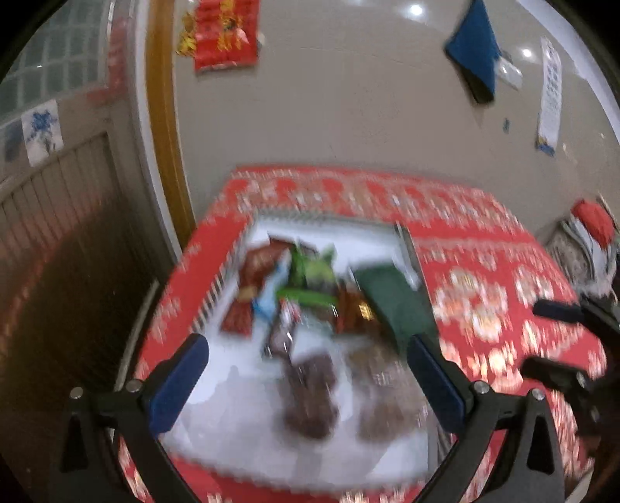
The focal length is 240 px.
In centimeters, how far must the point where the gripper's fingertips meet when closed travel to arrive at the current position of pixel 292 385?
7.4

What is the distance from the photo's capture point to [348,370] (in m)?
0.204

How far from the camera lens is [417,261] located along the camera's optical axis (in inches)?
10.81

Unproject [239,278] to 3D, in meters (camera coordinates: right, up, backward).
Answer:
(-0.079, -0.014, -0.271)

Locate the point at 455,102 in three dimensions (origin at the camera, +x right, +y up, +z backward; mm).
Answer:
(428, 472, -460)

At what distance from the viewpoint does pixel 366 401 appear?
182 millimetres

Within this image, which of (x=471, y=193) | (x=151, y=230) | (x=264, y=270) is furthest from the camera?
(x=471, y=193)

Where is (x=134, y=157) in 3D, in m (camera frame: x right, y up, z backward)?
(-0.386, 0.245, -0.388)

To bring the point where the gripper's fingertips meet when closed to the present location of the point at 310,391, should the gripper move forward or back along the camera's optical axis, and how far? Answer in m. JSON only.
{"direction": "forward", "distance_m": 0.031}

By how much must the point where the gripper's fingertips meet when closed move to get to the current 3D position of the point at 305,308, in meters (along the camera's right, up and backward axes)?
(0.000, -0.006, -0.097)

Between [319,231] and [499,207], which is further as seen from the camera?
[499,207]

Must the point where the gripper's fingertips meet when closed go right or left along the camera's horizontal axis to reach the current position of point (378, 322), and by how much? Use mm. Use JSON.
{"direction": "right", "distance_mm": 61}

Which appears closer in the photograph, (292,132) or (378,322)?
(378,322)

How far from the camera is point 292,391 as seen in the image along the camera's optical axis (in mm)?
169

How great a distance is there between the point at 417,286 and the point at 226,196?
38.3 cm

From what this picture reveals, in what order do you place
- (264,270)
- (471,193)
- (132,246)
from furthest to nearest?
(471,193), (132,246), (264,270)

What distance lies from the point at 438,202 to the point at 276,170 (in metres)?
0.407

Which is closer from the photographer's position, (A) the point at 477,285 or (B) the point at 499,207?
(A) the point at 477,285

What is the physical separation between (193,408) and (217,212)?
1.065 ft

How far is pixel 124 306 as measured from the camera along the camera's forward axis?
395mm

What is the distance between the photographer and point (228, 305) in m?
0.242

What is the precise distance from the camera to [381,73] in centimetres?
42.9

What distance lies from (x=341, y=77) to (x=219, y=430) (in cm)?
68.2

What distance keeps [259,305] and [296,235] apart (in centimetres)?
14.7

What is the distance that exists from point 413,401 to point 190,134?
0.709 m

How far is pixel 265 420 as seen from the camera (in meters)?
0.166

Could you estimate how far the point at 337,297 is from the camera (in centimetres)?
22.6
